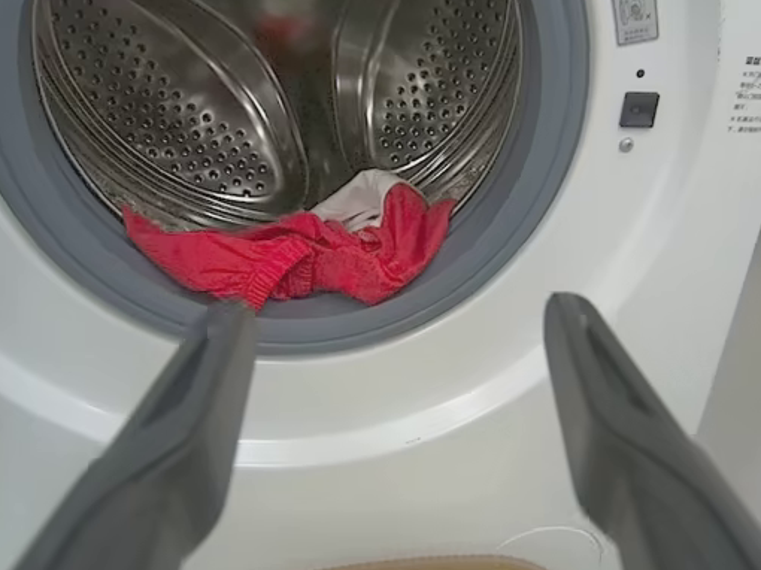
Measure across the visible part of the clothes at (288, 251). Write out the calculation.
Physical span ≈ 19.5 cm
Endpoints: (155, 264), (446, 236)
Apparent span = √((446 − 155)² + (264 − 236)²) = 292 px
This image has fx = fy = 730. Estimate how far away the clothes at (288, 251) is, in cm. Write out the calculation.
Distance = focal length × physical span / apparent span = 730 × 19.5 / 292 = 48.8 cm
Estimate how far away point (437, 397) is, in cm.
51.4
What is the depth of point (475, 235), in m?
0.475
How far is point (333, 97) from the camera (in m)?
0.767
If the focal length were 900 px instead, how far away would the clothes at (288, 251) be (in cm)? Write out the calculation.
Distance = focal length × physical span / apparent span = 900 × 19.5 / 292 = 60.1 cm
